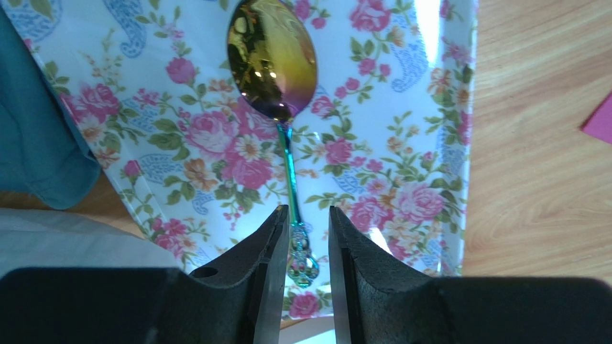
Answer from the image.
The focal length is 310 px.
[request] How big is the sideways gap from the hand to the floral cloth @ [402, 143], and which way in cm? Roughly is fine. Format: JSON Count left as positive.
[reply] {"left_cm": -6}
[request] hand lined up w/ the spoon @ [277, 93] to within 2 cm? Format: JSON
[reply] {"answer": false}
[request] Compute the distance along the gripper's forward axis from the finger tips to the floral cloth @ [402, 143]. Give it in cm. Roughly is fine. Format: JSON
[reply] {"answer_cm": 5}
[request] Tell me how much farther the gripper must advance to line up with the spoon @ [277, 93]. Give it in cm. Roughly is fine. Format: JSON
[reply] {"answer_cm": 4}
